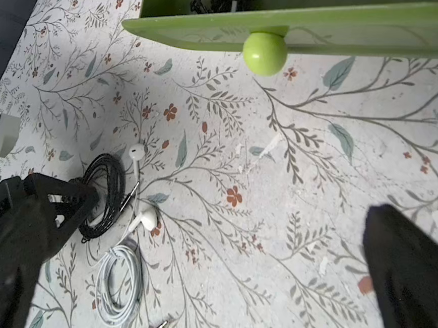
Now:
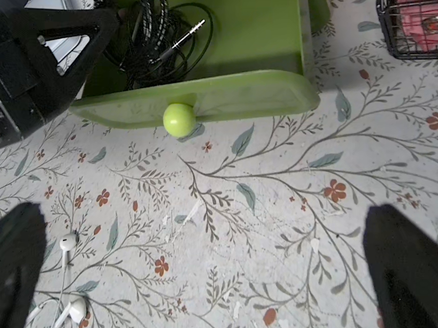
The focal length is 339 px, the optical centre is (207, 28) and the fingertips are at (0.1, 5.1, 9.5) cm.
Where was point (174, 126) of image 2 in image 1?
[256, 61]
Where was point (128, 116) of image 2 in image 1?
[196, 38]
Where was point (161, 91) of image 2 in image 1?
[240, 20]
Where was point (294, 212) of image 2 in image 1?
[409, 172]
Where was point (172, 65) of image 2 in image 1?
out of view
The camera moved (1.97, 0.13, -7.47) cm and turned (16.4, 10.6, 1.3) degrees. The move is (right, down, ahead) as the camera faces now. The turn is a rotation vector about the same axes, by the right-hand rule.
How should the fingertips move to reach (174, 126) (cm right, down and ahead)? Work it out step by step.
Same point in image 1: (256, 61)
Lens distortion: small, but non-square pixels can throw off triangulation
Depth by eye ≈ 24.4 cm
Right of the camera ≈ -2.4 cm
Down from the camera ≈ 6.6 cm
From the fingertips = (right, down, depth) - fingertips = (-2.4, 6.6, 24.4) - (0.1, 5.1, 9.5) = (-2.5, 1.5, 14.9) cm
Would the fingertips close on that exact spot? no
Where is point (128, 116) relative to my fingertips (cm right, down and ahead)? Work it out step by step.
Same point in image 1: (196, 38)
Lens distortion: small, but non-square pixels can throw off triangulation
Depth by eye ≈ 27.9 cm
Right of the camera ≈ -6.5 cm
Down from the camera ≈ 6.8 cm
From the fingertips = (right, down, depth) - fingertips = (-6.5, 6.8, 27.9) - (0.1, 5.1, 9.5) = (-6.6, 1.7, 18.4) cm
Would the fingertips close on that exact spot? no
